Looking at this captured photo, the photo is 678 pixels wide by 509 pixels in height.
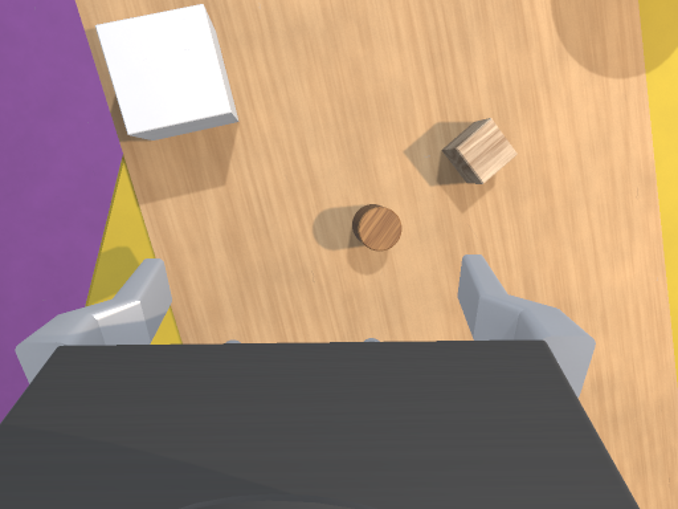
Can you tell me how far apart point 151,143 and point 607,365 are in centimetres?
32.7

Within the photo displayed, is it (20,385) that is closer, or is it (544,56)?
(544,56)

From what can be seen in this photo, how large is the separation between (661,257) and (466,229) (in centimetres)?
13.8

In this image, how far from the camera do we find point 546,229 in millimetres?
316

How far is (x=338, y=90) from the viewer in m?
0.285

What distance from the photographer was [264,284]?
30.0 cm

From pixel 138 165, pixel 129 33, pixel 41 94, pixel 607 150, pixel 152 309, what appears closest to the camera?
pixel 152 309

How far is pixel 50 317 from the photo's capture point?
3.523ft

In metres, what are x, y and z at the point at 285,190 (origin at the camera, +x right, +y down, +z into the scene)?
(-0.032, -0.038, 0.291)

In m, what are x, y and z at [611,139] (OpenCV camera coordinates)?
(0.172, -0.072, 0.311)

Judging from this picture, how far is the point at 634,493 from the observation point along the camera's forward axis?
36.0 cm

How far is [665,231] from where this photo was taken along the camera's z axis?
32.8cm

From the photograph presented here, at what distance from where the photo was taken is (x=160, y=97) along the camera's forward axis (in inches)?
9.01

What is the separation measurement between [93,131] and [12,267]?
336 millimetres

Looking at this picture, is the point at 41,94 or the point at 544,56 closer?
the point at 544,56

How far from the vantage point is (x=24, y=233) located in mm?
1038

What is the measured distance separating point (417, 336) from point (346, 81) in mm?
163
